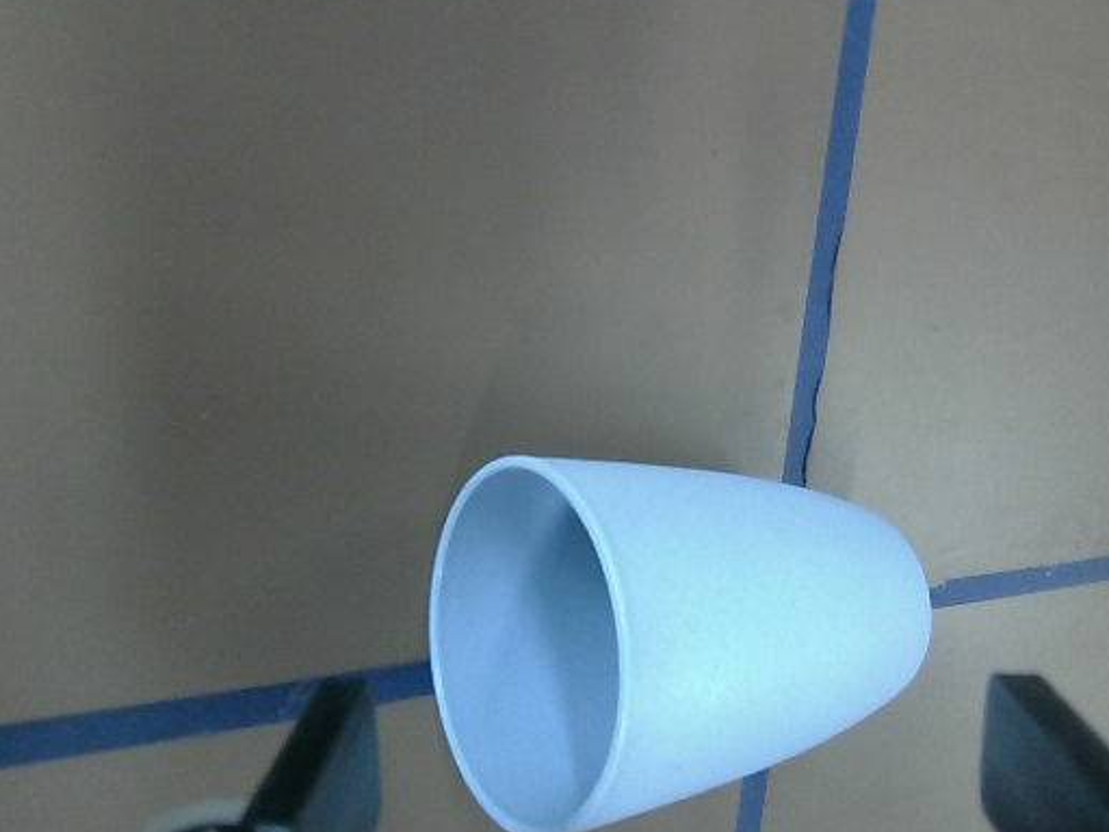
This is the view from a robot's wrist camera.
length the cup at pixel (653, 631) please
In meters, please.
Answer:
0.113
